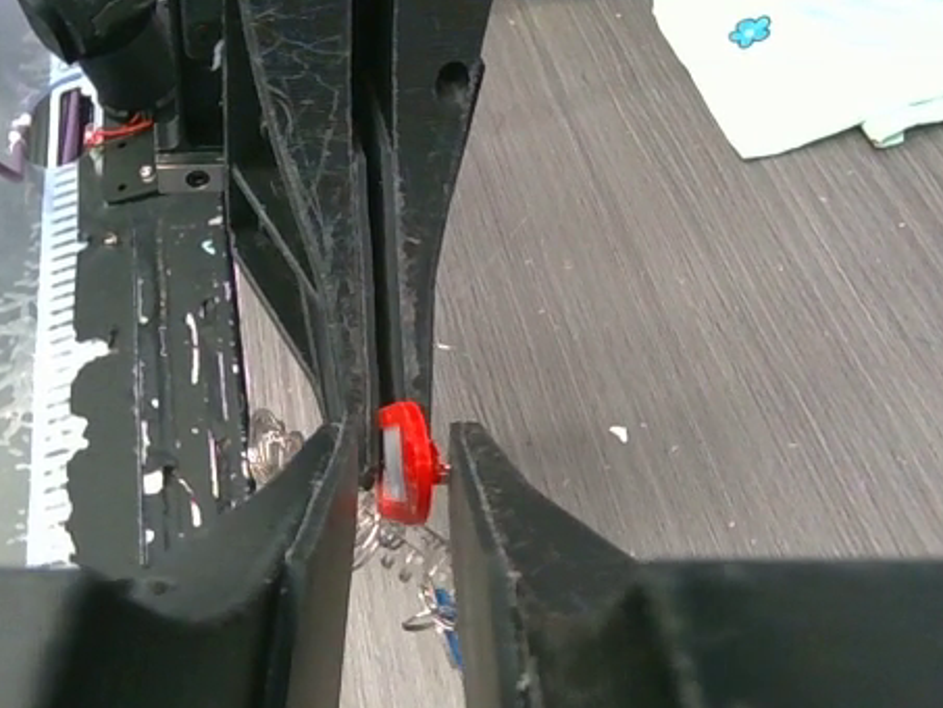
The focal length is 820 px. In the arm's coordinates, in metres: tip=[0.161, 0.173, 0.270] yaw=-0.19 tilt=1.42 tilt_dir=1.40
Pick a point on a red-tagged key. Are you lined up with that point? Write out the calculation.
Red-tagged key: at (413, 467)
Where the gripper would land if lowered straight down: (405, 449)
Offset right in the picture ≈ 0.001 m
Offset up in the picture ≈ -0.004 m
Picture right, in the arm's axes = (cos(yaw), sin(yaw)) = (cos(-0.19), sin(-0.19)) = (0.982, -0.189)
Picture up, in the arm's axes = (-sin(yaw), cos(yaw)) = (0.189, 0.982)
Move = offset right * picture right + offset up * picture up = 0.001 * (0.982, -0.189) + (-0.004) * (0.189, 0.982) = (0.000, -0.004) m
New position = tip + move = (0.161, 0.173) + (0.000, -0.004) = (0.161, 0.169) m
Length of the move = sqrt(0.000^2 + (-0.004)^2) = 0.004 m
Lined up (within 0.02 m)? 0.004 < 0.02, so yes
